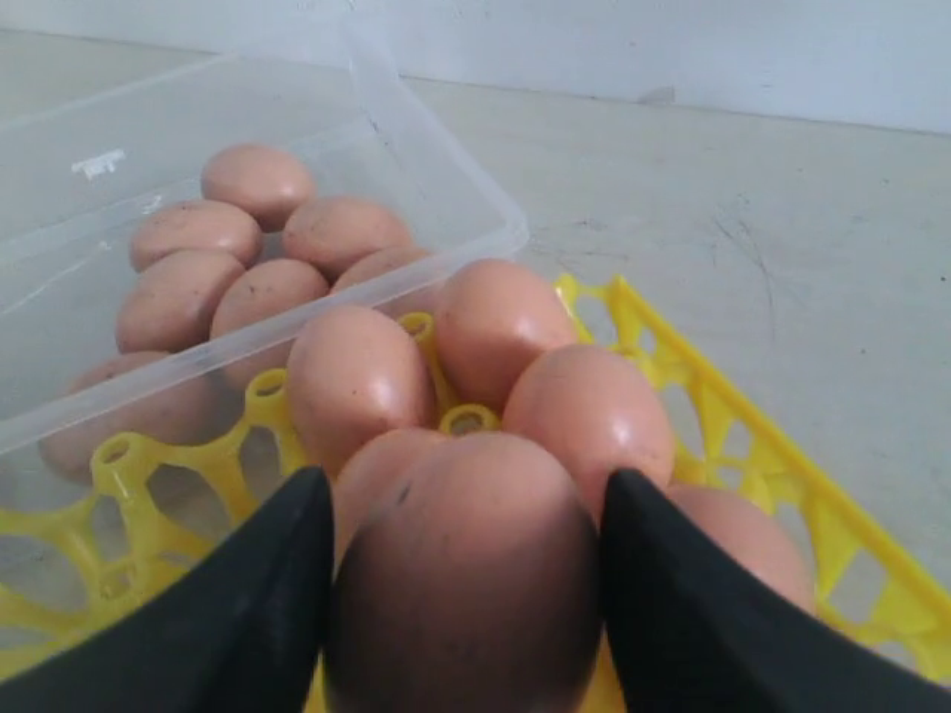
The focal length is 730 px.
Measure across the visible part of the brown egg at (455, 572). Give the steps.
Physical size ≈ 3.7 cm
Edges: (339, 572), (596, 572)
Size in pixels = 596 - 339 = 257 px
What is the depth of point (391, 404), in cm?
20.0
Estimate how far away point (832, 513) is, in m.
0.18
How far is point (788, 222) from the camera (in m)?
0.32
